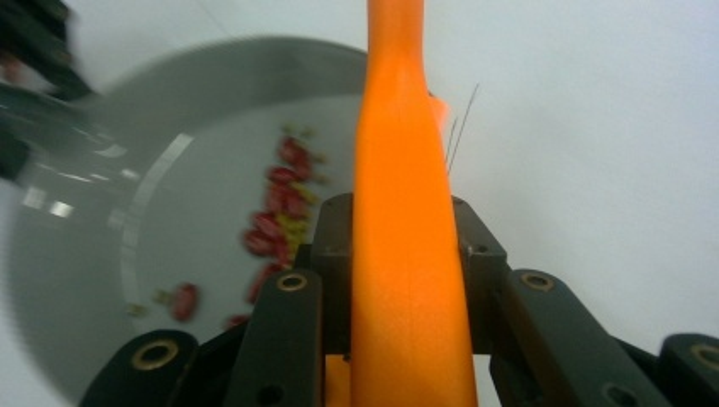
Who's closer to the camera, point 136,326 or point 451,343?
point 451,343

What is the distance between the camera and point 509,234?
151 millimeters

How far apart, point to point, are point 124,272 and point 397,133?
138 millimeters

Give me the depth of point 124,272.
159 millimeters

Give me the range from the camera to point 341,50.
200 millimeters

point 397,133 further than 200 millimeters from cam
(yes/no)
no

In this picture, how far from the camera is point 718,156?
161 millimeters

